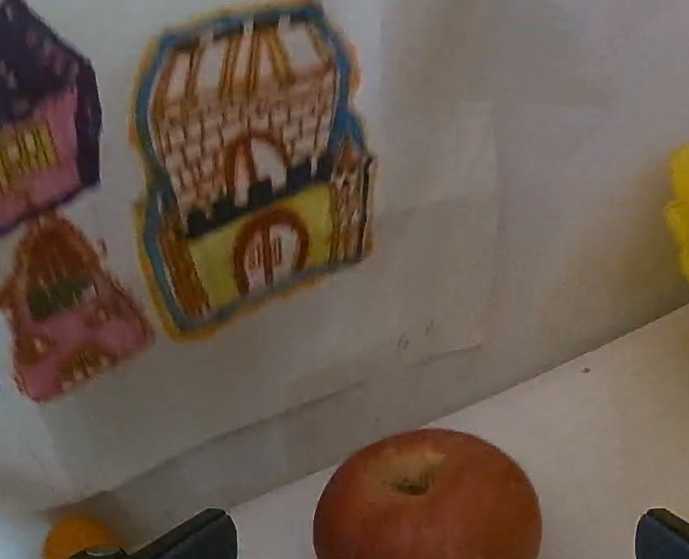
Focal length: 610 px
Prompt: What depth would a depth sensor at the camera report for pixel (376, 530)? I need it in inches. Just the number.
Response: 6.7

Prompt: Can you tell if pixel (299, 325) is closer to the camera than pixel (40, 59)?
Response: no

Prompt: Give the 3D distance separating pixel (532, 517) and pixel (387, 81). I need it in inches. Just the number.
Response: 6.0

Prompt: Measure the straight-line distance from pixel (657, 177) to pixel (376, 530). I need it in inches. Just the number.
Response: 9.2

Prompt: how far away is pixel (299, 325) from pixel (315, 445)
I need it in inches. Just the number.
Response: 2.3

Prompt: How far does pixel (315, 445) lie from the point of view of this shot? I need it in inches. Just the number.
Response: 10.0

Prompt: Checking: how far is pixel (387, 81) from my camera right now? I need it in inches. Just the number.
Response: 8.2

